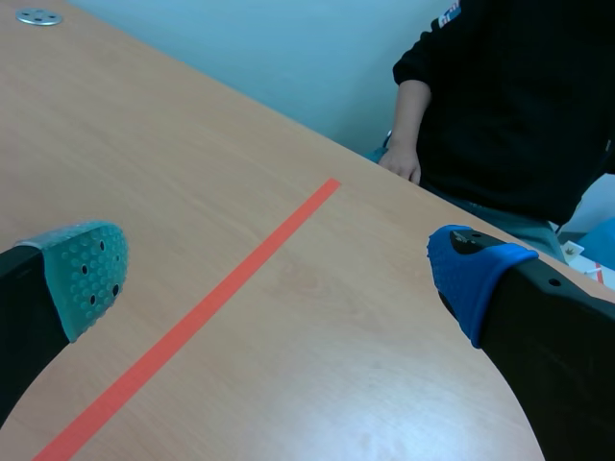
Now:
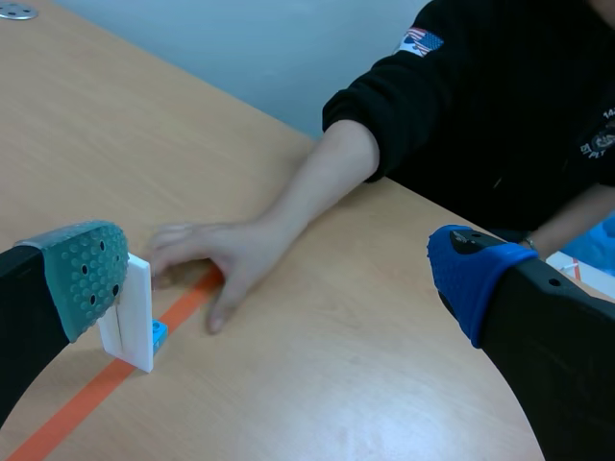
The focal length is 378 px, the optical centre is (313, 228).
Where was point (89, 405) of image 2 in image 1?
[114, 405]
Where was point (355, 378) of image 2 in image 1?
[376, 383]
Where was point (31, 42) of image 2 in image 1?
[56, 47]
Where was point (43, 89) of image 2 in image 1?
[68, 92]
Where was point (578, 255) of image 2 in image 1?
[601, 259]
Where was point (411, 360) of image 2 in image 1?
[433, 365]
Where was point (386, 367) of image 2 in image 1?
[408, 372]
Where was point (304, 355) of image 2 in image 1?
[325, 359]
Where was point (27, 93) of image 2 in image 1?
[52, 96]
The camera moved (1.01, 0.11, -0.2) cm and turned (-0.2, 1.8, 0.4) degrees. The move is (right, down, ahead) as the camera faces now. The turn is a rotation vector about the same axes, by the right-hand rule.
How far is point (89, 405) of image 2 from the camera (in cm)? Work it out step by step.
In image 1: (114, 405)
Lens distortion: small
Corrected for the turn = (114, 405) rotated by (0.2, -1.8, -0.4) degrees = (100, 408)
Shift in x = 100 - 89 = 11 px
Pixels from centre = 100 - 313 = -213 px
Depth = (focal length · move right - pixels from centre · move ahead) / shift = (378 · 1.01 - (-213) · (-0.2)) / 11 = (381.78 - 42.6) / 11 = 339.18 / 11 = 30.8 cm
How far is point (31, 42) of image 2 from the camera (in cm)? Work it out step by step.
In image 1: (56, 47)
Lens distortion: small
Corrected for the turn = (56, 47) rotated by (0.2, -1.8, -0.4) degrees = (36, 43)
Shift in x = 36 - 31 = 5 px, too small to triangulate
Depth ≈ 64.9 cm
